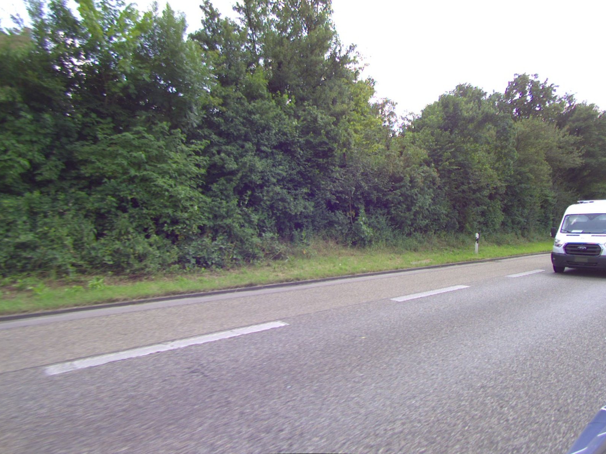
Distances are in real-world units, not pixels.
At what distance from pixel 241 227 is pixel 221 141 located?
3.15 metres

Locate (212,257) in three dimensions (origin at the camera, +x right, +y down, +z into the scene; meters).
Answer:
(-2.59, 0.86, 10.89)

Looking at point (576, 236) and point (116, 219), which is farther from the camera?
point (576, 236)

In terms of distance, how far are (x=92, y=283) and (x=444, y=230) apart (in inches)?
715

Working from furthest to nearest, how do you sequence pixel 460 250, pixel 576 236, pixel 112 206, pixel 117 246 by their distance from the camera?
pixel 460 250 > pixel 576 236 > pixel 112 206 > pixel 117 246

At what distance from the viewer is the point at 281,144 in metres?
15.5

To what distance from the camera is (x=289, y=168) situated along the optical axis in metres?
14.5

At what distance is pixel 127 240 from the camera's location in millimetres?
9618

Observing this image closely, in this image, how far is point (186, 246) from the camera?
1069 cm

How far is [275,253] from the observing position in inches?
500

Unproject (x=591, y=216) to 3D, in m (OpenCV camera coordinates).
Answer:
(10.01, -0.34, 12.80)

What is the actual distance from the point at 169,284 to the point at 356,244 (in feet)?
32.2

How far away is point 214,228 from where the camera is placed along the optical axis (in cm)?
1178

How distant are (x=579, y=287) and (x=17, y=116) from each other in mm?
14836

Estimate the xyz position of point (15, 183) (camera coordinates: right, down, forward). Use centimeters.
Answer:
(-703, -102, 936)

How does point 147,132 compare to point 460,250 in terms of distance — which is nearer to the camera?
point 147,132

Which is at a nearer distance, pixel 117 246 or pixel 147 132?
pixel 117 246

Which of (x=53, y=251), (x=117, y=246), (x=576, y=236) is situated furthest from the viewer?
(x=576, y=236)

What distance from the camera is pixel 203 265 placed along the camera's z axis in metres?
10.9

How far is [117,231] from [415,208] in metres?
13.3

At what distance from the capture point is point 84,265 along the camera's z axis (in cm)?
894

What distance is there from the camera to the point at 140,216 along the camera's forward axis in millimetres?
10303

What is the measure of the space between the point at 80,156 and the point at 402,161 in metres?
13.7
